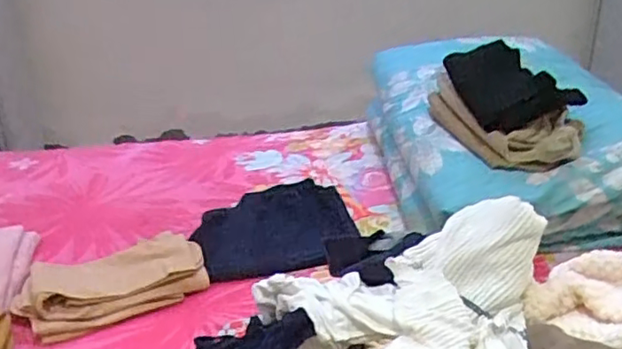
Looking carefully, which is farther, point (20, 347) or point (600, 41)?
point (600, 41)

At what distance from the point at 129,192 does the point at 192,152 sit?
8.51 inches

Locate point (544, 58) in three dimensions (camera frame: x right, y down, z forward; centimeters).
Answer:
(43.8, -21.7, 113.5)

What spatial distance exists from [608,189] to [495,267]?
312 millimetres

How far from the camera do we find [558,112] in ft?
3.302

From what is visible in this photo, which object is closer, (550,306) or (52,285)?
(550,306)

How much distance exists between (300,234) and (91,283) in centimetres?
34.4

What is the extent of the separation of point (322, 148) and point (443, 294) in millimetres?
696

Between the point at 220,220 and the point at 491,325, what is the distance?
522mm

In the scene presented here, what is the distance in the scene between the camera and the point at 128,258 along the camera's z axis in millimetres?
959

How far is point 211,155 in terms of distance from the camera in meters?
1.363

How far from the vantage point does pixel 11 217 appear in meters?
1.145

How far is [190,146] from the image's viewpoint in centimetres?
141.5

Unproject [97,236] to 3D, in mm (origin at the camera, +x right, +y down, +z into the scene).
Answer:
(-382, 112, 1083)

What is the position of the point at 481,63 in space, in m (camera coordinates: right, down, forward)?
(0.308, -0.201, 1.094)

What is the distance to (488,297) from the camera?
2.404 feet

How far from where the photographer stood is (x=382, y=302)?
2.458 ft

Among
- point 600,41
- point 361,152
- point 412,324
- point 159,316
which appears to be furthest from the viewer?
point 600,41

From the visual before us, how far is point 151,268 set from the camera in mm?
926

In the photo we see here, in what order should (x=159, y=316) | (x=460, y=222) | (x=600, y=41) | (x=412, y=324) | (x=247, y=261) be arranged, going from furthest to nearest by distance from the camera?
(x=600, y=41) > (x=247, y=261) > (x=159, y=316) > (x=460, y=222) > (x=412, y=324)

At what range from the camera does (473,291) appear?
735 mm

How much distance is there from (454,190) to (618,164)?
0.251 m

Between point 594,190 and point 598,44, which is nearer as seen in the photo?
point 594,190
